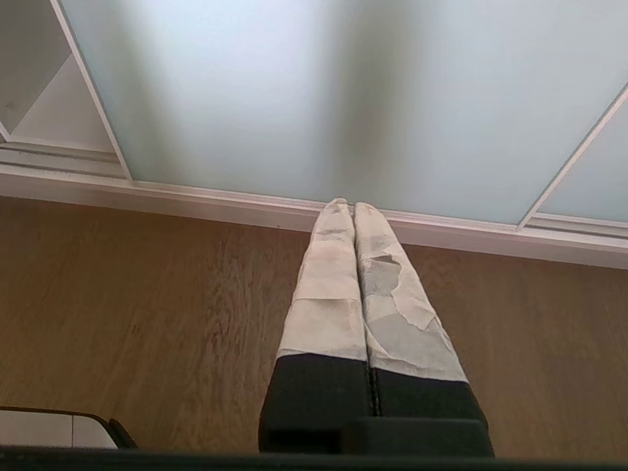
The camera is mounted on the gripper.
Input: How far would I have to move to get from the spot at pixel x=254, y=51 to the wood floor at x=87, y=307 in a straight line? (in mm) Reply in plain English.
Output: My estimate is 548 mm.
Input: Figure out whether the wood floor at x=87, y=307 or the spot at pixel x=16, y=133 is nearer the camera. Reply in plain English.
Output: The closer one is the wood floor at x=87, y=307.
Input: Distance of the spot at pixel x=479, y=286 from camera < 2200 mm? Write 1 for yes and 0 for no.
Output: 1
